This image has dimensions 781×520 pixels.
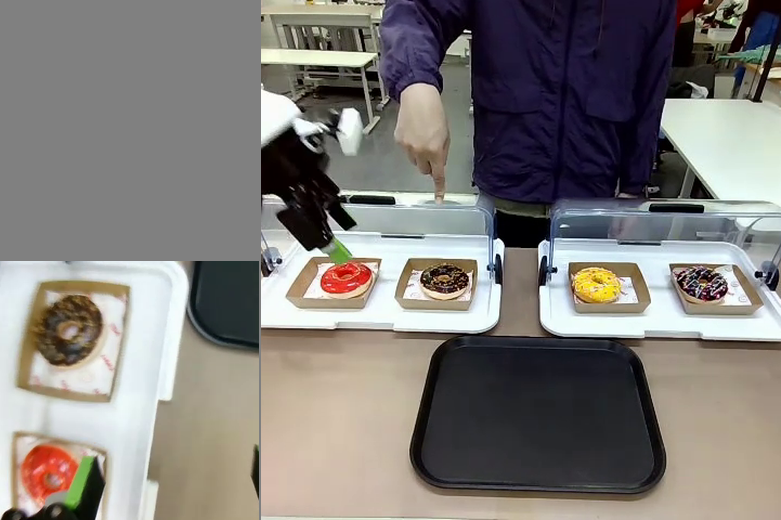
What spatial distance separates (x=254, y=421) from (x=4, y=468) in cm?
36.0

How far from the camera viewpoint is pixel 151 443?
0.344 m

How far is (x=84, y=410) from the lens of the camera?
0.355 metres

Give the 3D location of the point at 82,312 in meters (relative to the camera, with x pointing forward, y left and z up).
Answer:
(0.328, 0.058, 0.095)

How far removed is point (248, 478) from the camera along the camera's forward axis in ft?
1.064

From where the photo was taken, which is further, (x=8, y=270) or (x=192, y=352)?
(x=8, y=270)

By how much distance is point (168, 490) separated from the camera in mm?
341

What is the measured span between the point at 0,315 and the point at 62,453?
9.03 inches

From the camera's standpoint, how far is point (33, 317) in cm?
34.2

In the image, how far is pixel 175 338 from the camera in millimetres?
316

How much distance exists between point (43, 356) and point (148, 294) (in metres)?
0.155

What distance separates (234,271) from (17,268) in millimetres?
321

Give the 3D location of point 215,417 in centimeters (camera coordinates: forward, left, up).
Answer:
(33.2, -10.7, -3.4)

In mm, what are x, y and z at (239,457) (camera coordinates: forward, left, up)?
(327, -138, -86)

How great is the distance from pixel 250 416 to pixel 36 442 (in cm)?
27.5

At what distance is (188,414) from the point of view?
0.338m

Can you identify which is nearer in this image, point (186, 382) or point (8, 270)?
point (186, 382)

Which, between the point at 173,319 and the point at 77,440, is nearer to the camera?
the point at 173,319

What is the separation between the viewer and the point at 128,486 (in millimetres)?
342

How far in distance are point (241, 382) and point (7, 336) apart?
334mm

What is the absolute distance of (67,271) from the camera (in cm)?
36.2
